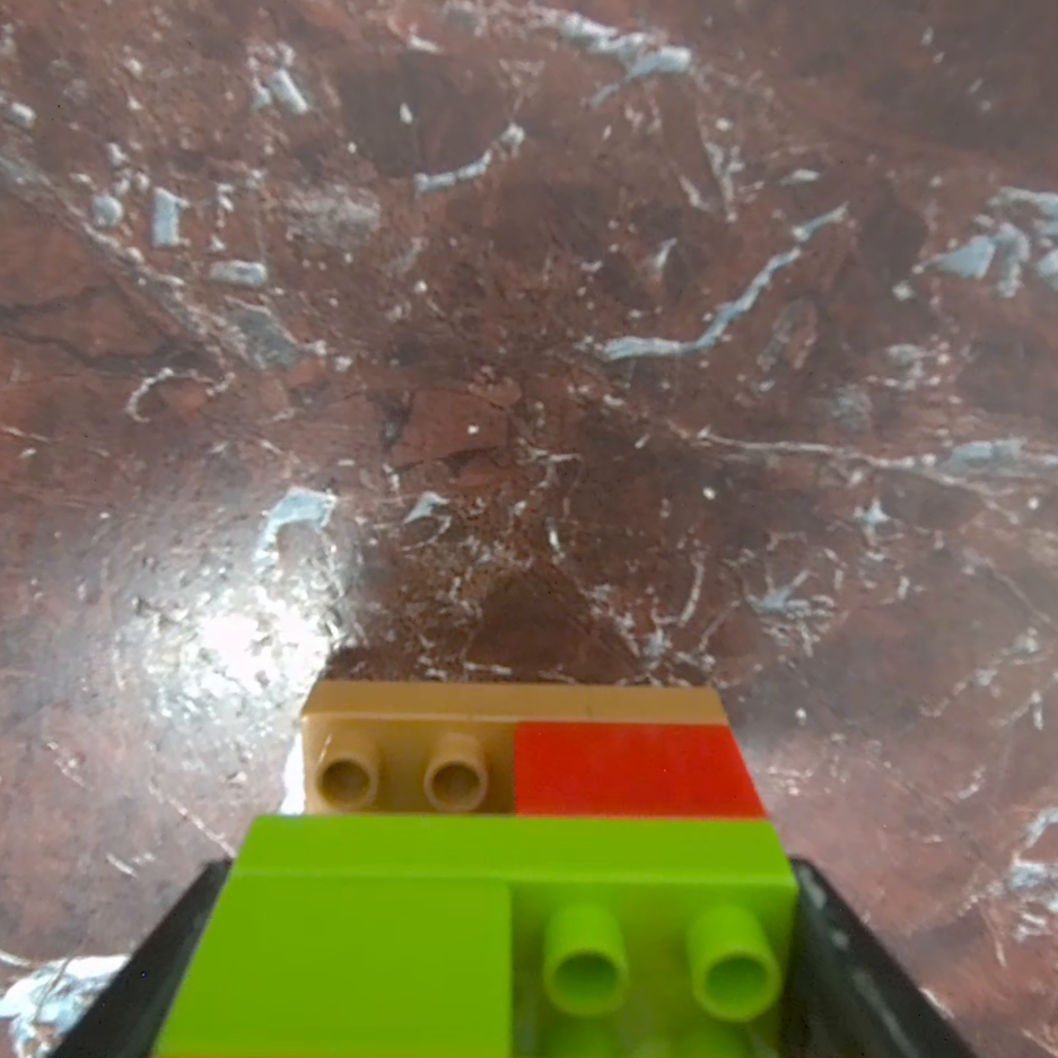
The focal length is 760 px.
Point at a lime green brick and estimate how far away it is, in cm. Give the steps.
Pixel: (335, 967)
Opposite edges: (189, 965), (511, 972)
Span in pixels = √((511 - 189)² + (972 - 965)²) = 322 px
True span ≈ 3.2 cm
Distance = focal length · true span / span in pixels = 760 · 3.2 / 322 = 7.6 cm
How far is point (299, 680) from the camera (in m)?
0.12
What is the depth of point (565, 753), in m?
0.10
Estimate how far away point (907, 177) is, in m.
0.10
